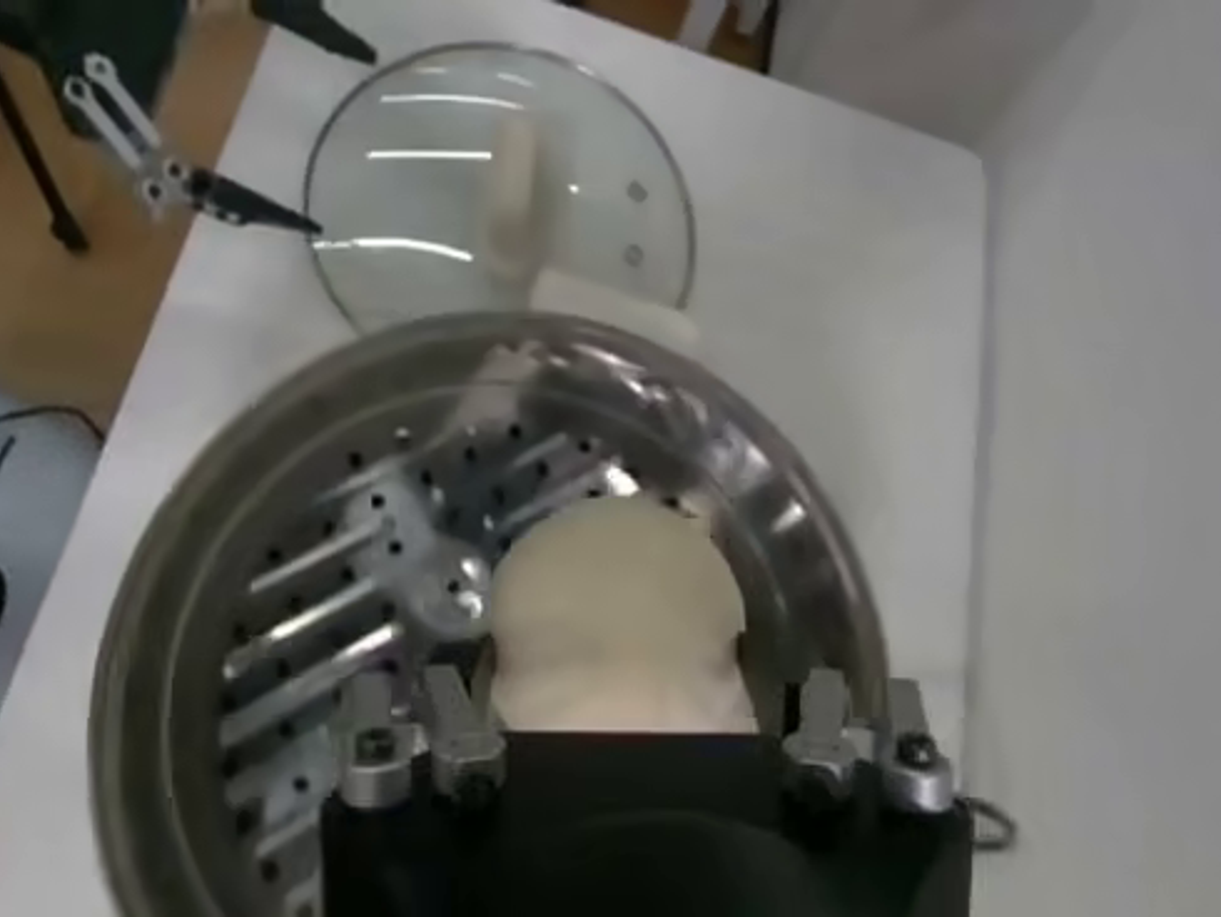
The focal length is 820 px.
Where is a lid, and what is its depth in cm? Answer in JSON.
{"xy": [489, 180], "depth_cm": 54.1}
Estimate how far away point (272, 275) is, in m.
0.55
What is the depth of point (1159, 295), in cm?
49.9
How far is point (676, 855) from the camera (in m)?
0.13
